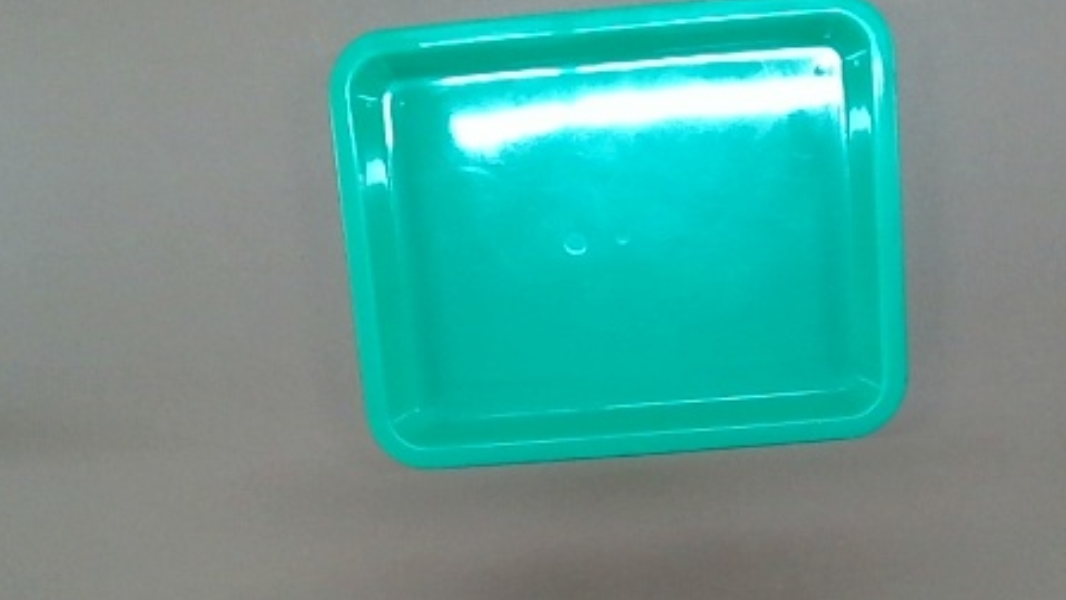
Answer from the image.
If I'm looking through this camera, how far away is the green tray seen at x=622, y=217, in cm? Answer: 57.2 centimeters
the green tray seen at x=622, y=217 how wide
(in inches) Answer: 12.9 inches
